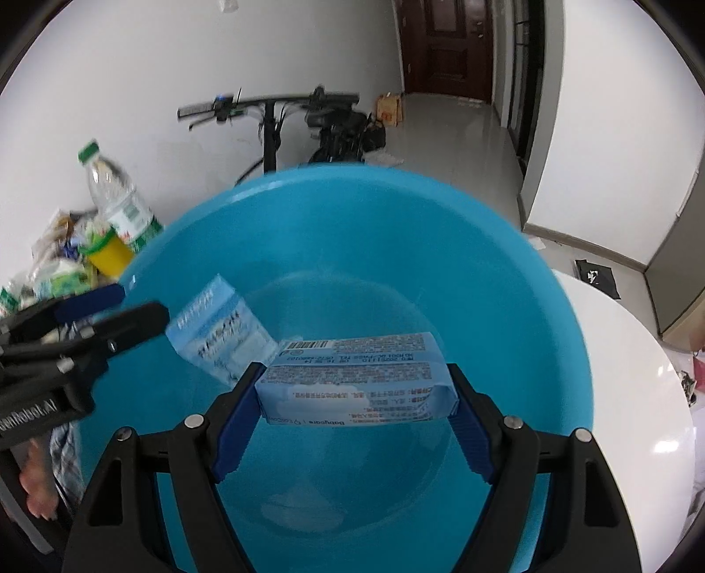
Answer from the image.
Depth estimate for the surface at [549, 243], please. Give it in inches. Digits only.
47.0
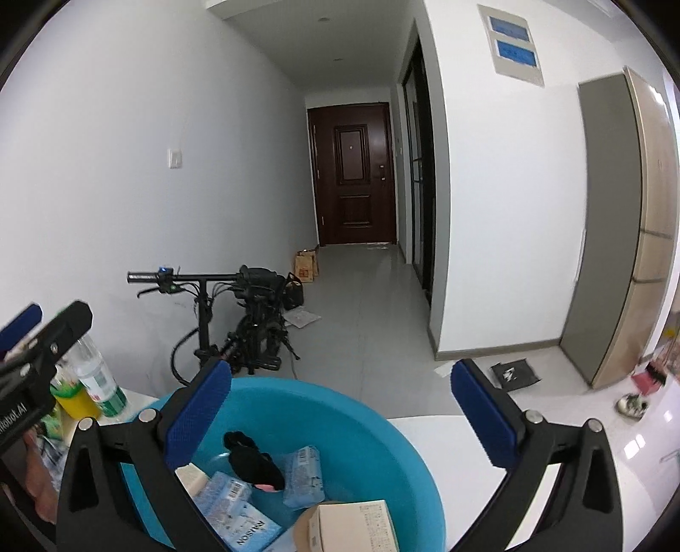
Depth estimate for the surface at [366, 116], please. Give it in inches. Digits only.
127.9
